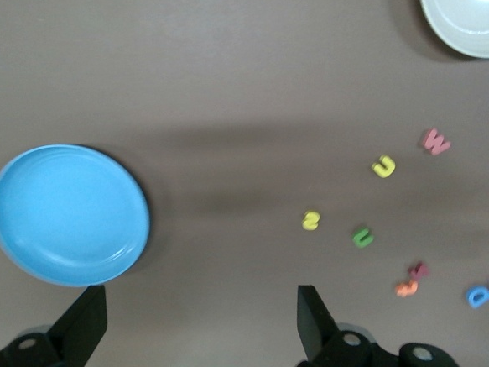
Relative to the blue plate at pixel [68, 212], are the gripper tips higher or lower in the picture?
Lower
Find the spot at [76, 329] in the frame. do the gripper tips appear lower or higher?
Higher
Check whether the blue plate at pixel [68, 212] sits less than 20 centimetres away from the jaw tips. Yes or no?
No
